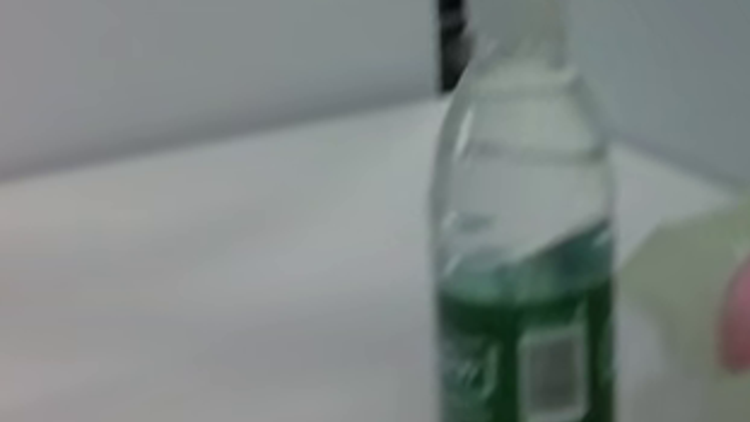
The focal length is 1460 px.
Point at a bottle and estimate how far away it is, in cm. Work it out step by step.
Pixel: (524, 191)
Endpoints: (435, 256), (614, 254)
Span in the image = √((614 - 435)² + (256 - 254)²) = 179 px
True span ≈ 5.5 cm
Depth = focal length · true span / span in the image = 1460 · 5.5 / 179 = 44.9 cm
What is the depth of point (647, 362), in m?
0.586
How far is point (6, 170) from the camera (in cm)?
84.4
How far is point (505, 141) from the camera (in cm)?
43.9
